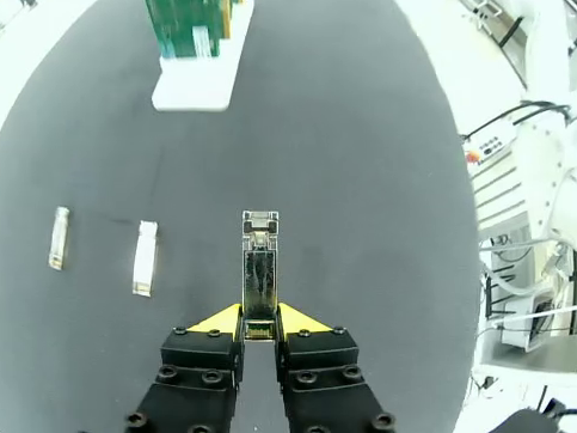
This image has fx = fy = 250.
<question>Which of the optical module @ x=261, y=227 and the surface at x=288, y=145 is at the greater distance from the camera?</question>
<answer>the surface at x=288, y=145</answer>
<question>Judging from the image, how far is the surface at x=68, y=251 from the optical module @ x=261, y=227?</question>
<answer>19.7 cm</answer>
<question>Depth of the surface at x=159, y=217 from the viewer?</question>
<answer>18.6 cm</answer>
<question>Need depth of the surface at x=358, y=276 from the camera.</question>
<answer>19.5 cm</answer>
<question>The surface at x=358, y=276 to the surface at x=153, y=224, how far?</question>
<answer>16.9 cm</answer>
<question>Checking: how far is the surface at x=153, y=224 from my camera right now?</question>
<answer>17.6 cm</answer>
